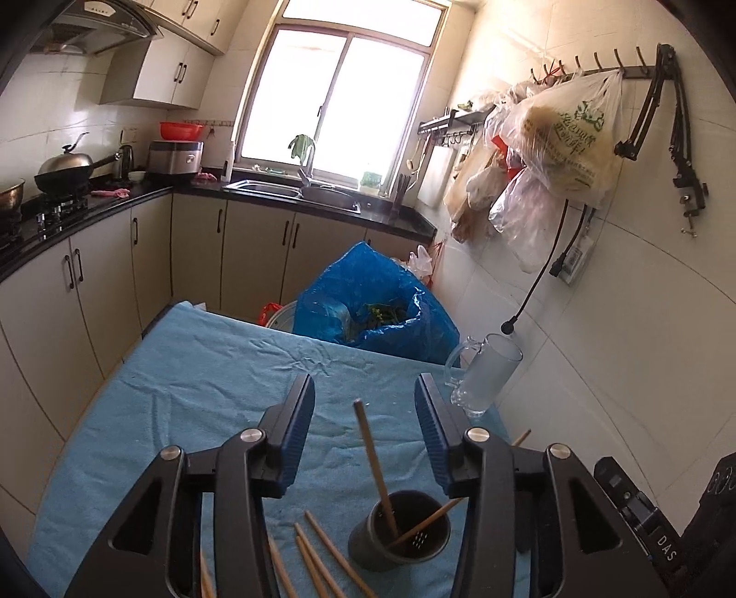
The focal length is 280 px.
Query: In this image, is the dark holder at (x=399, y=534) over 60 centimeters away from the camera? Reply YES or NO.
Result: NO
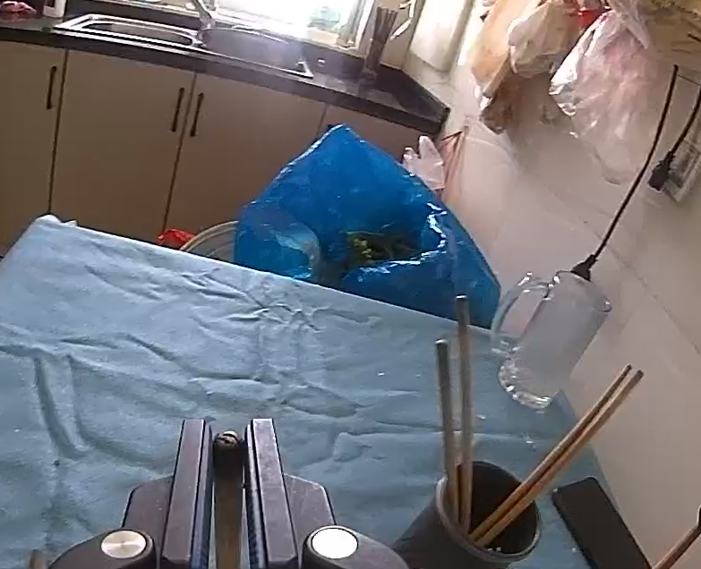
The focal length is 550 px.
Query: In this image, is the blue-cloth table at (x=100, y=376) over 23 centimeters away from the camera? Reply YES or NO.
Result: YES
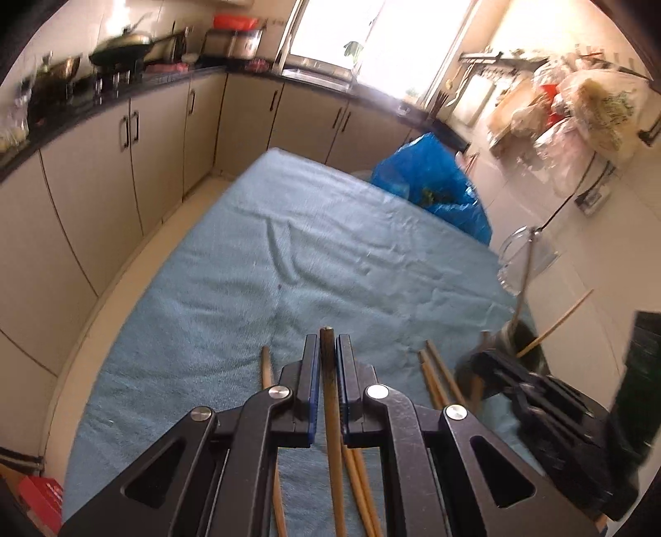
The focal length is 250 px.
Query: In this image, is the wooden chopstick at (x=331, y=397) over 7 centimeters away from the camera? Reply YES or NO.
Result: YES
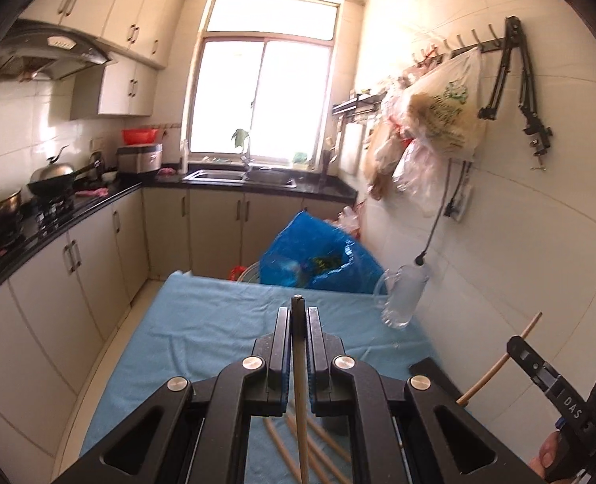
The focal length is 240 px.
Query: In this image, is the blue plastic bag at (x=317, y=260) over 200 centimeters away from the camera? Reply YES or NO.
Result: NO
